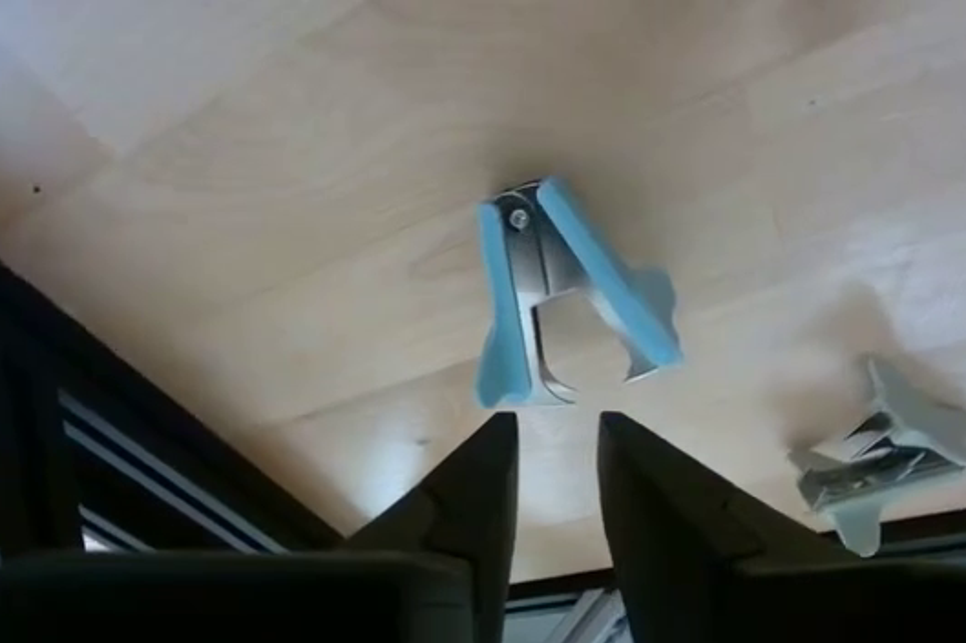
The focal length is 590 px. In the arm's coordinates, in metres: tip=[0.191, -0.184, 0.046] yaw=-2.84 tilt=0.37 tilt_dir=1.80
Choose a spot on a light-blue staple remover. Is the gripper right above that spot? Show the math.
Light-blue staple remover: pixel (550, 258)
Where the gripper would land: (548, 322)
Offset right in the image ≈ -0.001 m
Offset up in the image ≈ 0.015 m
Image right, in the arm's axes = (cos(yaw), sin(yaw)) = (cos(-2.84), sin(-2.84)) = (-0.955, -0.297)
Image up, in the arm's axes = (-sin(yaw), cos(yaw)) = (0.297, -0.955)
Move = offset right × image right + offset up × image up = -0.001 × (-0.955, -0.297) + 0.015 × (0.297, -0.955) = (0.005, -0.014) m
Target = tip + move = (0.191, -0.184) + (0.005, -0.014) = (0.196, -0.198) m
Distance to move = √(0.005² + (-0.014)²) = 0.015 m
Lined up (within 0.02 m)? 0.015 < 0.02, so yes
